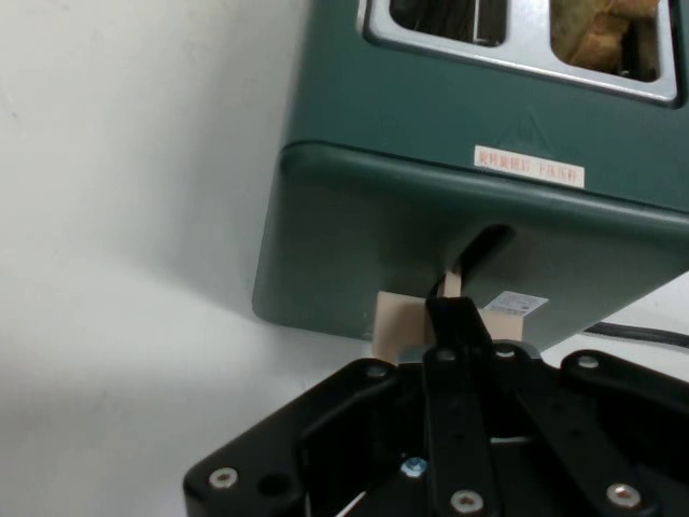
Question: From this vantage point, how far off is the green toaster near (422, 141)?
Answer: That's 0.170 m.

